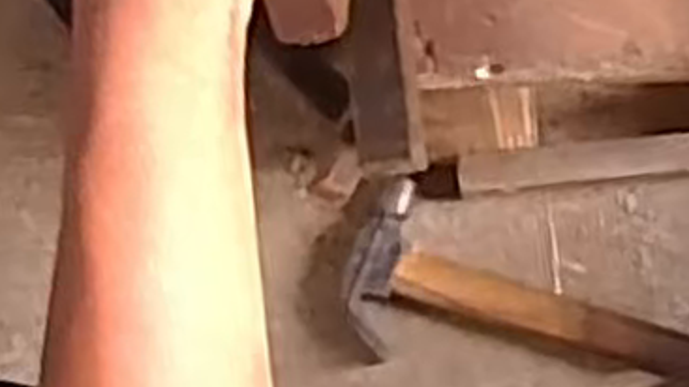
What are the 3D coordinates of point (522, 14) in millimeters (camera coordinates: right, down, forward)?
(70, -70, 543)

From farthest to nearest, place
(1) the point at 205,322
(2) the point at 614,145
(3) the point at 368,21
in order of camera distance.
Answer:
1. (2) the point at 614,145
2. (3) the point at 368,21
3. (1) the point at 205,322

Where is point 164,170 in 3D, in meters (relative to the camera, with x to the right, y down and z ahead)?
(-0.047, -0.006, 0.371)

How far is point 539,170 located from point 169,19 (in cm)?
37.3

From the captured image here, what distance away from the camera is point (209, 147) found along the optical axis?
379 millimetres

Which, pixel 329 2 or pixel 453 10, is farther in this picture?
pixel 453 10

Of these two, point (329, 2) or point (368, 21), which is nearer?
point (329, 2)

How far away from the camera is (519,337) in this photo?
74.0cm

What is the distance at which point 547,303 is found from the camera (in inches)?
28.87

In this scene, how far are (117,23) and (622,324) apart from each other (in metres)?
0.426

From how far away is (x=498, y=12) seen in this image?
547 millimetres

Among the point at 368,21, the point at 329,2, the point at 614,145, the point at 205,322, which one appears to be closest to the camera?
the point at 205,322

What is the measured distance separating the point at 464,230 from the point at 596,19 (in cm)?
24.6

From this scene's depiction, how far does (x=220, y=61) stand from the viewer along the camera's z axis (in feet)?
1.256

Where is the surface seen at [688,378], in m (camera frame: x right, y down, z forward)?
(0.179, 0.097, 0.723)

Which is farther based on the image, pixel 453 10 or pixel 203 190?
pixel 453 10

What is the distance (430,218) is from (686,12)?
262 mm

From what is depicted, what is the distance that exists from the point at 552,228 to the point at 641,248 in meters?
0.048

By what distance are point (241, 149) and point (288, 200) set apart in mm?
365

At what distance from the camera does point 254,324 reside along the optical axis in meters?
0.388

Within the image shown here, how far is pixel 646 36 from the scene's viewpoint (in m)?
0.530

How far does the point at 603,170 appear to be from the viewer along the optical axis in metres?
0.711

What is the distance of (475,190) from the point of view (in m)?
0.721
